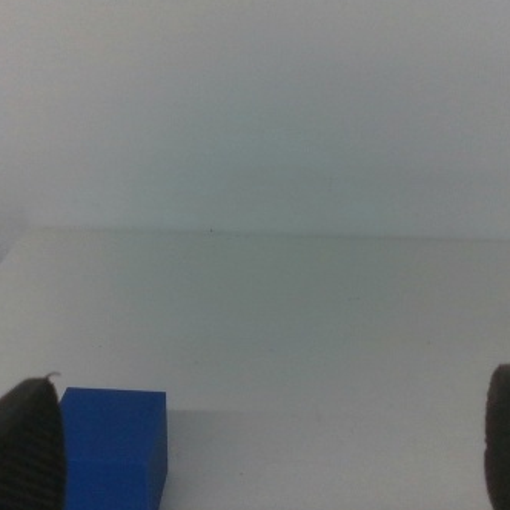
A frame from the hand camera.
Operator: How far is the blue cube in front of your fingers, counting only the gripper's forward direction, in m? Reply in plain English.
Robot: Only counting the approach direction, the blue cube is forward of the fingertip plane by 0.177 m.
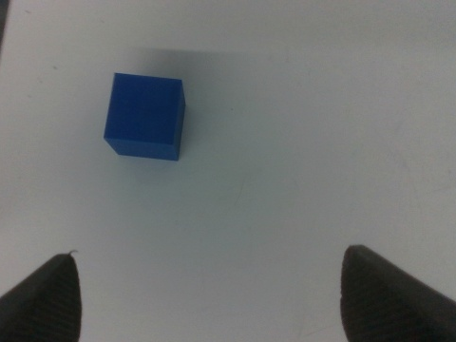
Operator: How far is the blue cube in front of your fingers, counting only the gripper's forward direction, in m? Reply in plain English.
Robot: Only counting the approach direction, the blue cube is forward of the fingertip plane by 0.185 m.
